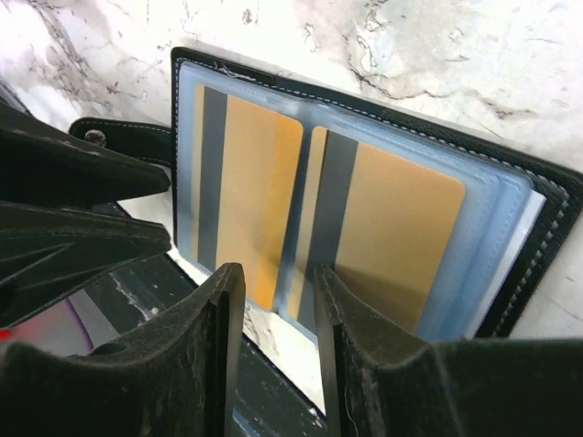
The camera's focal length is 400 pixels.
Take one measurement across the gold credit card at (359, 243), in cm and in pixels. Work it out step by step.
Physical span ≈ 5.1 cm
Edge pixels: (300, 221), (435, 271)
Apparent span = √((435 - 300)² + (271 - 221)²) = 144 px
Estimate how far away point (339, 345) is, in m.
0.075
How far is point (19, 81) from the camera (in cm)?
31.5
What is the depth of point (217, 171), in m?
0.167
